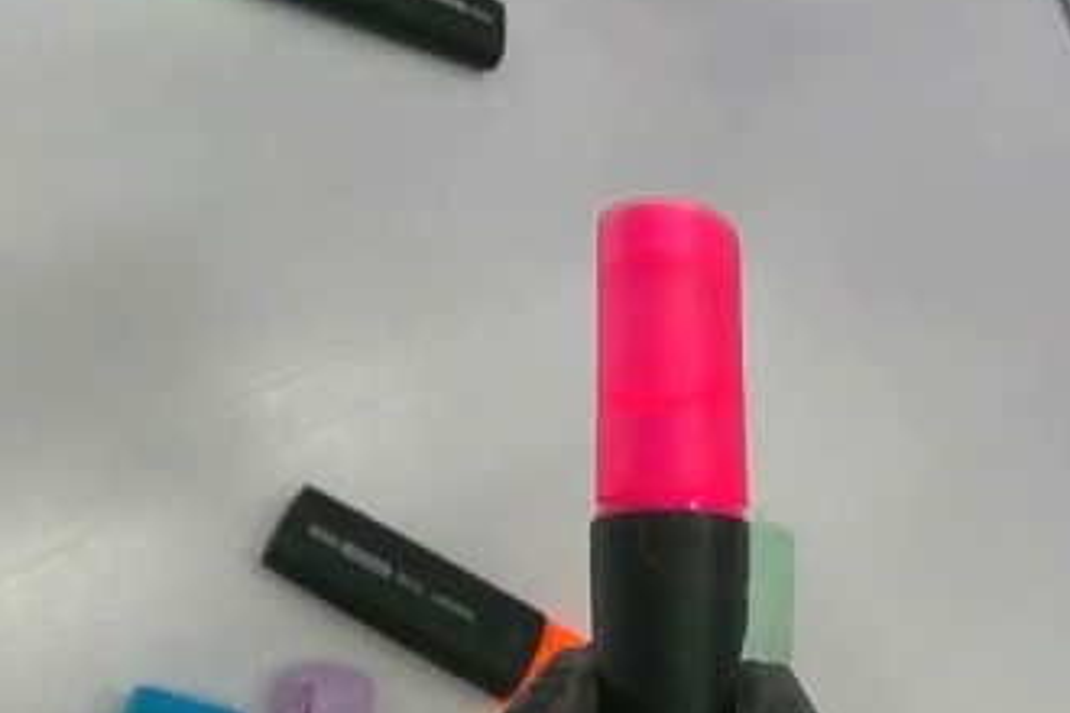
### Would you mind estimating how wide the pink cap near (669, 442) is?
0.6 in

### Estimate the distance from the camera to the pink cap near (669, 442).
5.1 in

### What's the end-to-end length of the pink cap near (669, 442)?
1.3 in

